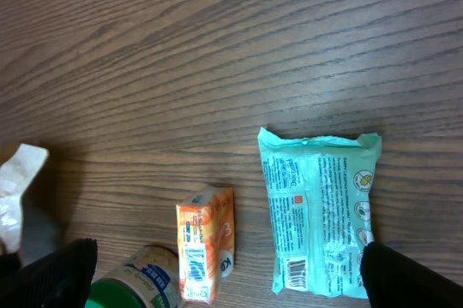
**Question:** A crop window starts centred on the image; to move it farther from the green lid, should it slide right or left?
**Answer:** right

**Question:** Looking from the camera, on which side of the barcode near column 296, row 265 would you fail to find the orange packet near column 207, row 209, right or left?
**Answer:** right

**Question:** Suppose the barcode slid a tiny bit left within the picture. Would its on-screen distance from the orange packet near column 207, row 209 grow?
**Answer:** no

